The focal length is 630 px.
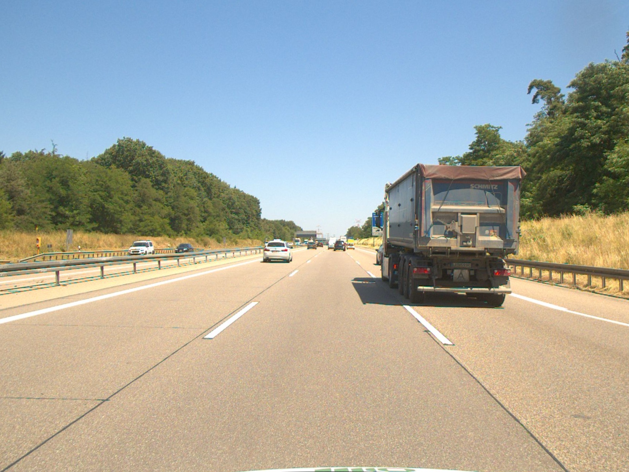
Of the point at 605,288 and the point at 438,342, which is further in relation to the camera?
the point at 605,288

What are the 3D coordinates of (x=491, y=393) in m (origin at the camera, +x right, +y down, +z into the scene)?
(1.77, 1.51, 6.33)

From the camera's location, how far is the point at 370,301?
16050 millimetres

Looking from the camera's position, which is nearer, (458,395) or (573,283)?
(458,395)

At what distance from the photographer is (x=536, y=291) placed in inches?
824

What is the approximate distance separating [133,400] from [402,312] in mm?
8623

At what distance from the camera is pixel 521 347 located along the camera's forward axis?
9.31 meters

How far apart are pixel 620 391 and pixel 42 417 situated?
18.6ft

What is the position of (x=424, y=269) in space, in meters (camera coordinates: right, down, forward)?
(2.58, 0.74, 14.84)

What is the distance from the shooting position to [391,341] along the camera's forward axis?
32.1 feet

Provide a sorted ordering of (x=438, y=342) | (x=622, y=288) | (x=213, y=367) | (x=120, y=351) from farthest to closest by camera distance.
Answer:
(x=622, y=288) > (x=438, y=342) > (x=120, y=351) > (x=213, y=367)

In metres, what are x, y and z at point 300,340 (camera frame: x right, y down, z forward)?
(-0.21, 1.53, 9.78)

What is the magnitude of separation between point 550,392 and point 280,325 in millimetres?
5708

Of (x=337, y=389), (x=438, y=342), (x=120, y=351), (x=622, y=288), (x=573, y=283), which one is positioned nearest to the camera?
(x=337, y=389)

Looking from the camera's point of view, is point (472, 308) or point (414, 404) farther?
point (472, 308)

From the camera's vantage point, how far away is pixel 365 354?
855 cm

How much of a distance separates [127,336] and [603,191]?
48.4 m

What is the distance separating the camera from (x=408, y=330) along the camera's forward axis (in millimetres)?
11022

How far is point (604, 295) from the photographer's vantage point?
64.5 feet

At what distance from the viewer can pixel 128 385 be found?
6.70 meters

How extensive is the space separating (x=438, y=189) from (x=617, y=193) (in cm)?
4285

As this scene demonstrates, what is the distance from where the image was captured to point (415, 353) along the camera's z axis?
28.7 feet

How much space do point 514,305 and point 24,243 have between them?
57564 millimetres
